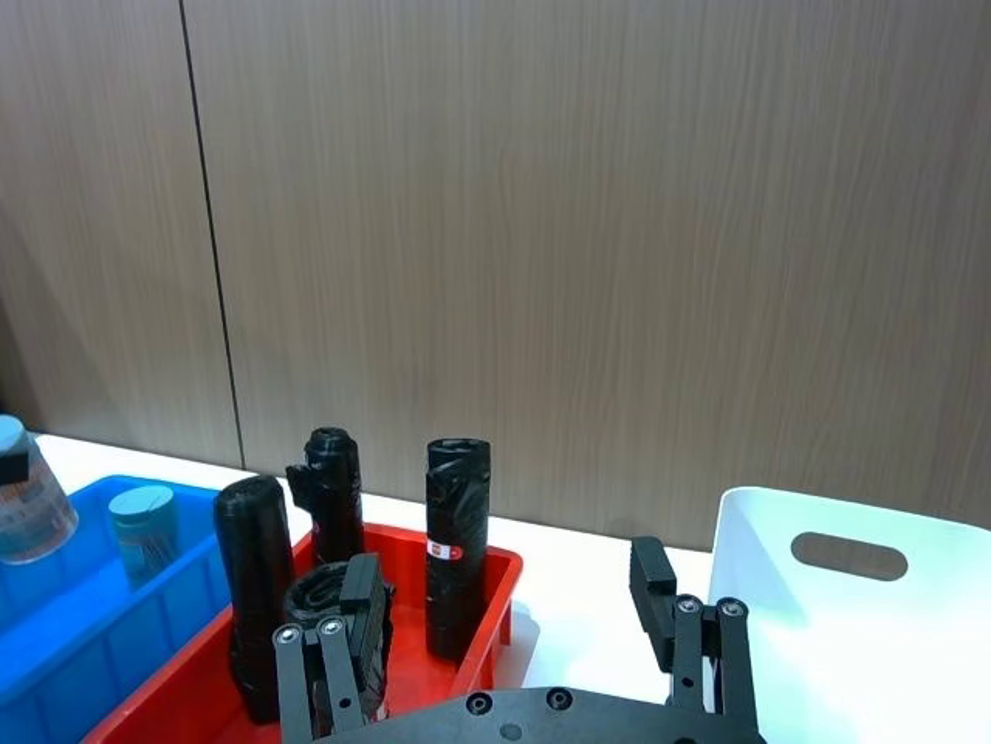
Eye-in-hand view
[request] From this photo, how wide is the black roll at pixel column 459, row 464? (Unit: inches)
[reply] 1.6 inches
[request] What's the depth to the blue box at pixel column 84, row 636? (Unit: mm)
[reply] Close to 377 millimeters.
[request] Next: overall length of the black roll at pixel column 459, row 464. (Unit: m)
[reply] It comes to about 0.164 meters.
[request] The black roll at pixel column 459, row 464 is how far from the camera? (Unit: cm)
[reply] Estimated at 41.8 centimeters.
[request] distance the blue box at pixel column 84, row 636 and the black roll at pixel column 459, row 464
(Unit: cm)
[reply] That's roughly 25.6 centimeters.
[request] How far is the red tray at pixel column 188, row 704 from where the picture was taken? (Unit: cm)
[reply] 36.4 centimeters.
